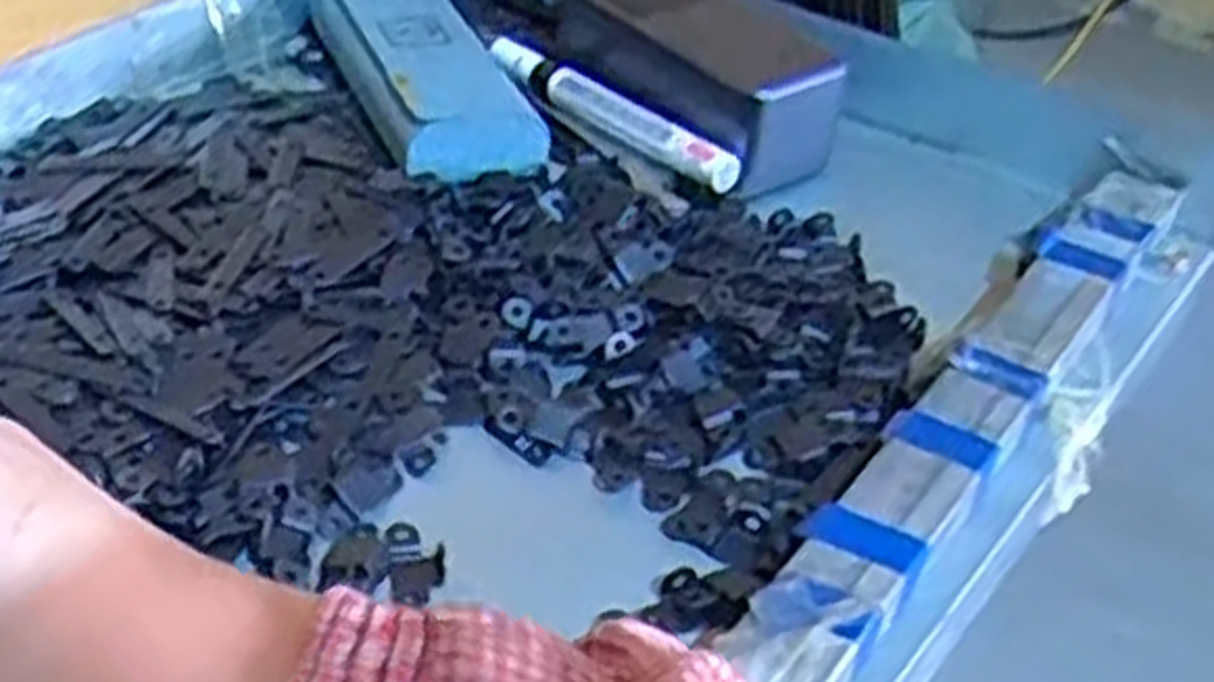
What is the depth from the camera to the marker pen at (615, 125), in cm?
60.3
